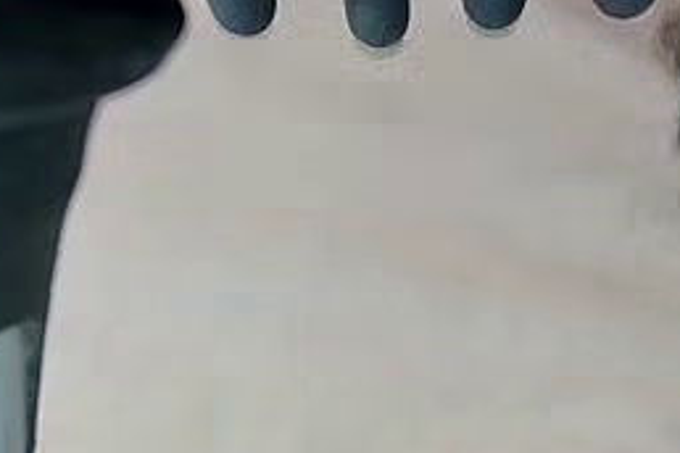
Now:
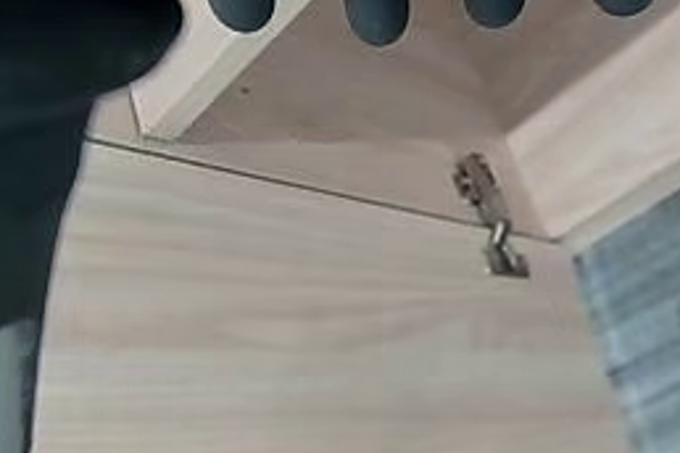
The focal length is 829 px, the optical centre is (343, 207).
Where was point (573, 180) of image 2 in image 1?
out of view
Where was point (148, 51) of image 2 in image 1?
on the gripper
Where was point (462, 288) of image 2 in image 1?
[648, 131]
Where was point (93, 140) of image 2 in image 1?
out of view
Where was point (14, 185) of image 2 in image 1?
on the gripper
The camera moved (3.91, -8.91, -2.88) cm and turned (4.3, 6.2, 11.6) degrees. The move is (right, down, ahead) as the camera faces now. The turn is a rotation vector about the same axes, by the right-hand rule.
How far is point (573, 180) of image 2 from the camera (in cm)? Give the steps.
In image 1: out of view, so can't triangulate
Estimated depth ≈ 67.4 cm
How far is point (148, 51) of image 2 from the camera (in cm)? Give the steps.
In image 1: it moves with the camera, so can't triangulate
Estimated depth ≈ 6.4 cm
